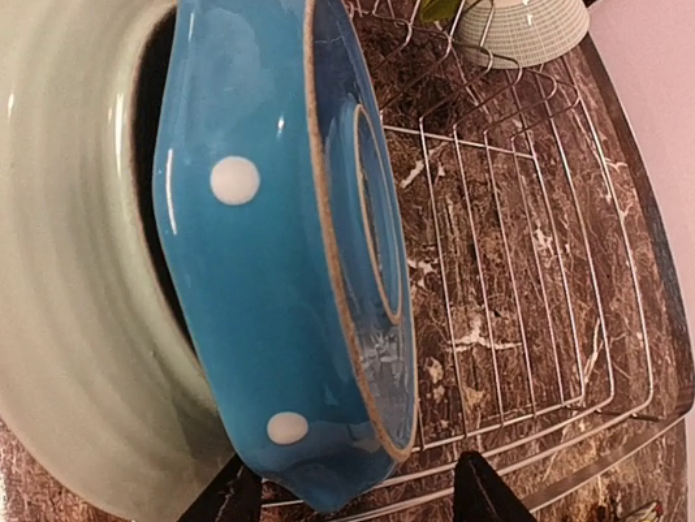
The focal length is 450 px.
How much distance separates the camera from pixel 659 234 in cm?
46.7

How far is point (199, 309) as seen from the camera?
6.7cm

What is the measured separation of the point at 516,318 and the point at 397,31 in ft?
0.838

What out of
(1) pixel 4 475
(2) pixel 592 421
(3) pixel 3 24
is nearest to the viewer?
(3) pixel 3 24

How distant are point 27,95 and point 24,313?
0.038 m

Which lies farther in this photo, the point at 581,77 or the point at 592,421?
the point at 581,77

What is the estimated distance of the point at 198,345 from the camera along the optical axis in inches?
2.70

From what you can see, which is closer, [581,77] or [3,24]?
[3,24]

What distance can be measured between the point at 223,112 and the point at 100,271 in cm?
3.6

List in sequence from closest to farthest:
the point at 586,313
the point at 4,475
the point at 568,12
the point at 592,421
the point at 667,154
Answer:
the point at 4,475
the point at 568,12
the point at 592,421
the point at 586,313
the point at 667,154

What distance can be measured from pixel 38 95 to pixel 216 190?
40mm

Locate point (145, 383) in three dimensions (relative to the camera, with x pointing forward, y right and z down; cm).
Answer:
(8.0, -4.0, 2.4)

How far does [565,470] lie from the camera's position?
0.295m

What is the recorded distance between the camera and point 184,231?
0.064m

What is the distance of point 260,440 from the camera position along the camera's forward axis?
0.076 metres

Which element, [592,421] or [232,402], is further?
[592,421]

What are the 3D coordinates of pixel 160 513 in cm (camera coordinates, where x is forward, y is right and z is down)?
(8.7, -4.4, 5.9)

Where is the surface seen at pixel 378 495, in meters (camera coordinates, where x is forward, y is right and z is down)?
(0.230, 0.017, 0.133)

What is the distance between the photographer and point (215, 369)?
70 mm

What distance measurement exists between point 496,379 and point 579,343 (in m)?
0.107

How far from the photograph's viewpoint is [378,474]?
0.094 m

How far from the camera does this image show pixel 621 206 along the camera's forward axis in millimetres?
435

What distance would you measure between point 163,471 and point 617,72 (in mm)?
702
